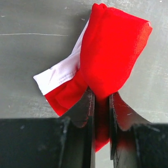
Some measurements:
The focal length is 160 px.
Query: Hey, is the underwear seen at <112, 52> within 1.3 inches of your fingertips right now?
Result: no
